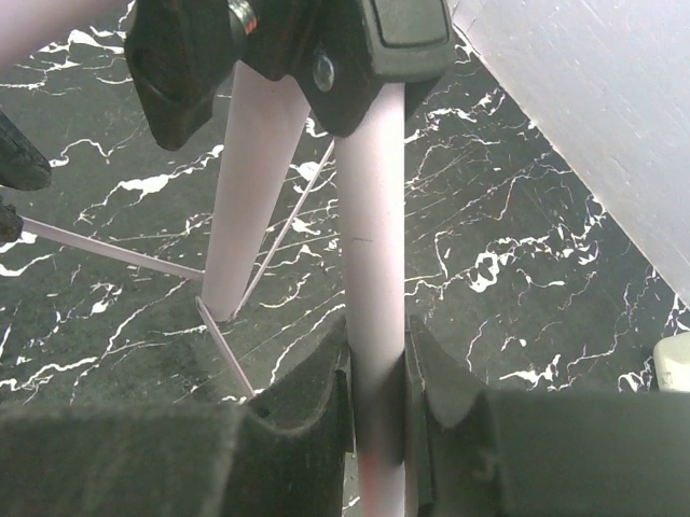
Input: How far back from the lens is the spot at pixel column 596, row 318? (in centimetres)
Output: About 38.7 centimetres
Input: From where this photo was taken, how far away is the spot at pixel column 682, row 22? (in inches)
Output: About 13.4 inches
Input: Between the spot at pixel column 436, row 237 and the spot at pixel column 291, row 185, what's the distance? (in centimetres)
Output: About 11.8 centimetres
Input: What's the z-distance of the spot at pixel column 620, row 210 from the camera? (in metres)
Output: About 0.441 metres
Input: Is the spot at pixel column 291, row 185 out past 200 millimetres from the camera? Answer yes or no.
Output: Yes
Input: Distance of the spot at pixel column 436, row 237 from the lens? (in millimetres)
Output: About 367 millimetres
